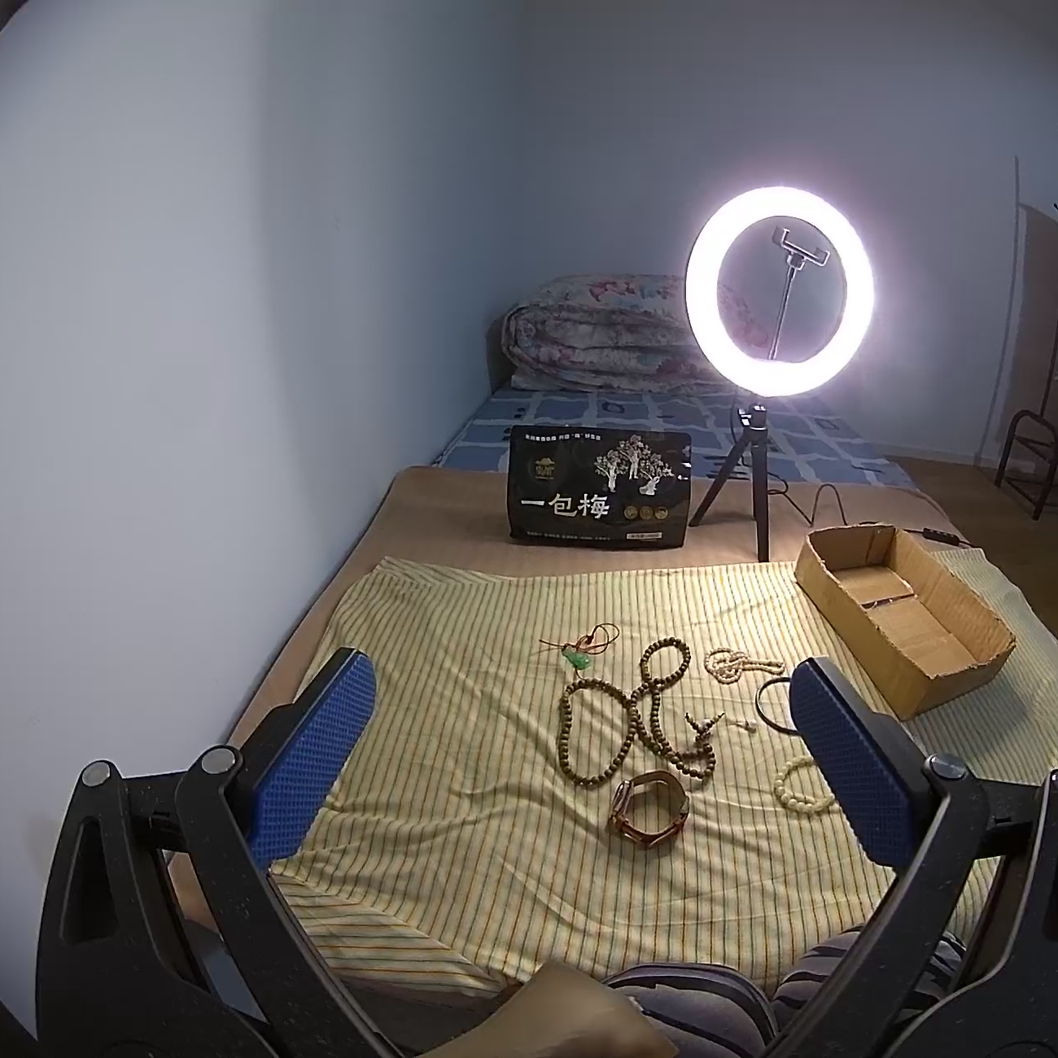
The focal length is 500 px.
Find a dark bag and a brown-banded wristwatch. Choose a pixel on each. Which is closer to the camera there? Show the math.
Dark bag: pixel (596, 487), depth ≈ 64.4 cm
Brown-banded wristwatch: pixel (618, 820), depth ≈ 31.6 cm
Compare the depths: 31.6 < 64.4
Closer: brown-banded wristwatch
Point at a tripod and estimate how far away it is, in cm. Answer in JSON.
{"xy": [754, 420], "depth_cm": 61.0}
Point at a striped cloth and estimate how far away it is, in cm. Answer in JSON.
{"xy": [451, 865], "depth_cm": 28.7}
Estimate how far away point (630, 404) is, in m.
1.286
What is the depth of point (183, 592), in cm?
33.3
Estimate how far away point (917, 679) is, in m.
0.360
